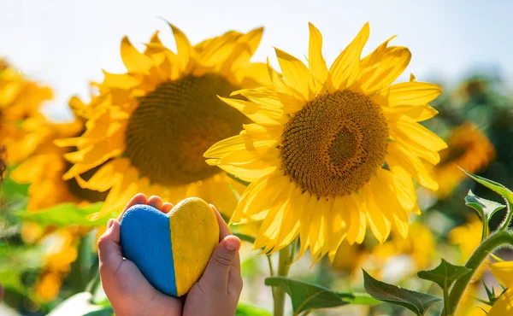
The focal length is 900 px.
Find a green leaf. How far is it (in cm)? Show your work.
Pixel: (65, 215)
Edges: (15, 214), (109, 217)
Span in the image = sqrt((109 - 15)**2 + (217 - 214)**2) = 94 px
True span ~ 9.6 cm
Distance = focal length * true span / span in the image = 900 * 9.6 / 94 = 91.9 cm
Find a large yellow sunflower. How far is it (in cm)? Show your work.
Pixel: (331, 149)
Edges: (233, 222), (409, 58)
Span in the image = sqrt((409 - 233)**2 + (222 - 58)**2) = 241 px
True span ~ 22.2 cm
Distance = focal length * true span / span in the image = 900 * 22.2 / 241 = 82.9 cm
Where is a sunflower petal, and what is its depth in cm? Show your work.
Pixel: (316, 58)
Edges: (312, 24), (320, 91)
Span in the image = sqrt((320 - 312)**2 + (91 - 24)**2) = 67 px
True span ~ 5.9 cm
Distance = focal length * true span / span in the image = 900 * 5.9 / 67 = 79.3 cm
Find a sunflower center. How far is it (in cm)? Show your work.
Pixel: (180, 128)
Edges: (139, 171), (227, 81)
Span in the image = sqrt((227 - 139)**2 + (171 - 81)**2) = 126 px
True span ~ 13.2 cm
Distance = focal length * true span / span in the image = 900 * 13.2 / 126 = 94.3 cm
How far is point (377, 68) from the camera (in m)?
0.803
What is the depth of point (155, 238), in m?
0.776
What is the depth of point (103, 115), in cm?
93.1
